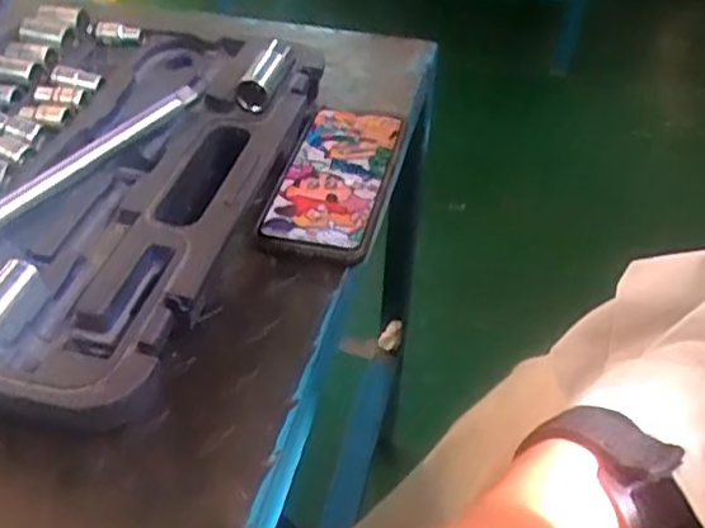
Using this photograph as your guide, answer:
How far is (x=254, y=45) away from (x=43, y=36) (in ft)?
0.535

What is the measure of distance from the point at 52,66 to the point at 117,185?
0.155 metres

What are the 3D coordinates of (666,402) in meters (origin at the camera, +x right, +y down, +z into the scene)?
(0.114, 0.050, 0.265)

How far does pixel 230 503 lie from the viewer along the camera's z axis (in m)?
0.359

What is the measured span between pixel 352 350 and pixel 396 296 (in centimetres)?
10.2

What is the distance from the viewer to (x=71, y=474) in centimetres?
36.8

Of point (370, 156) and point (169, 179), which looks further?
point (370, 156)

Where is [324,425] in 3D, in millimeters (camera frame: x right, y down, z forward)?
(-34, 199, 895)

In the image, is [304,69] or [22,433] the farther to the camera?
[304,69]

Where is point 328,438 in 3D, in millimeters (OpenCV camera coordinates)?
(-30, 214, 892)

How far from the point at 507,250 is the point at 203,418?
131.5 cm

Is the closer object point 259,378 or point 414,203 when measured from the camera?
point 259,378

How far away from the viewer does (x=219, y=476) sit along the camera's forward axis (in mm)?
369

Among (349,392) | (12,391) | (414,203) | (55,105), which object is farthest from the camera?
(349,392)

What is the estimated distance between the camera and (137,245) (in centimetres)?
42.0

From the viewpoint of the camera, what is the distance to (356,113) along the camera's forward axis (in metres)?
0.572

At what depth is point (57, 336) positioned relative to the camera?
39.4 centimetres

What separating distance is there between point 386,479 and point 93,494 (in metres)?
0.841

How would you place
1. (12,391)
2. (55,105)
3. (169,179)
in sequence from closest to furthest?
(12,391) → (169,179) → (55,105)

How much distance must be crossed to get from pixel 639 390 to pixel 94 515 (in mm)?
254

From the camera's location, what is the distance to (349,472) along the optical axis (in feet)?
2.992

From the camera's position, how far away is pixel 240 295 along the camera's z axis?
45.6cm

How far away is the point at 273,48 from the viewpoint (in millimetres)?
548
